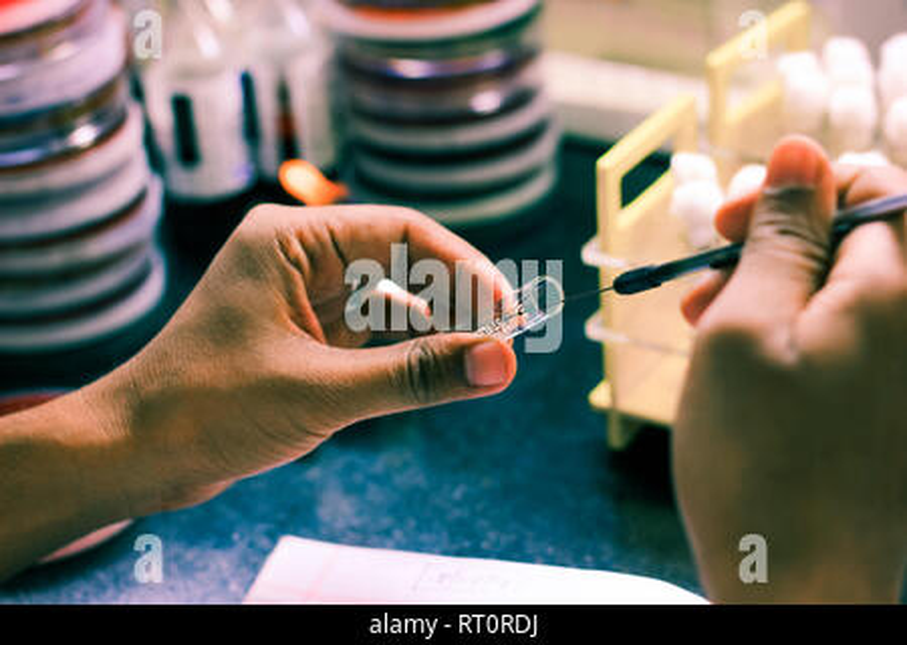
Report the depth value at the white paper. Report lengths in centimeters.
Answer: The white paper has a depth from the camera of 73.9cm.
